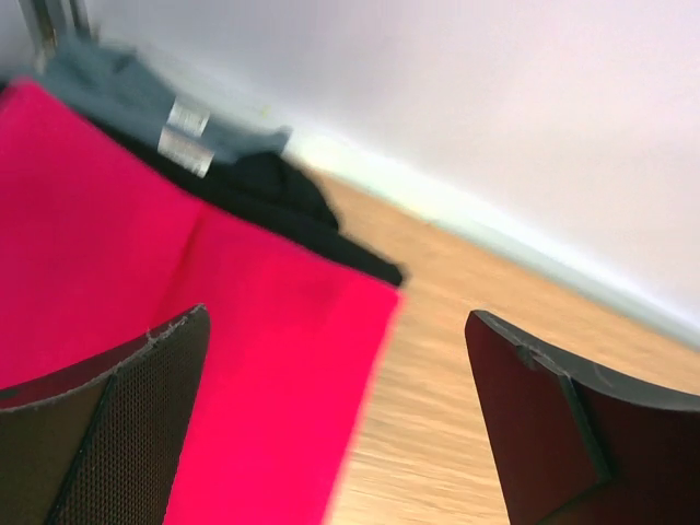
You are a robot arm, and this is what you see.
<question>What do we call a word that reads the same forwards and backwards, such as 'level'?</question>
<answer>A word that reads the same forwards and backwards is called a palindrome.</answer>
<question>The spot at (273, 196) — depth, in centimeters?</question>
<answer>Around 28.4 centimetres.</answer>
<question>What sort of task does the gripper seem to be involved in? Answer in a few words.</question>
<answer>Handling or folding clothes</answer>
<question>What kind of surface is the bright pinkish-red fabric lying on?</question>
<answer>A light wooden surface</answer>
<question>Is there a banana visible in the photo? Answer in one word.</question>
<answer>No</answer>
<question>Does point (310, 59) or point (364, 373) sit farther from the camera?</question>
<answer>I'd go with point (310, 59).</answer>
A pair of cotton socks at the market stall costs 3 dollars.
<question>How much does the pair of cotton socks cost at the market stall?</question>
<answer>The pair of cotton socks costs 3 dollars.</answer>
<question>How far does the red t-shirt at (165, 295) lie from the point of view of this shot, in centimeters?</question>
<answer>Estimated at 23.2 centimetres.</answer>
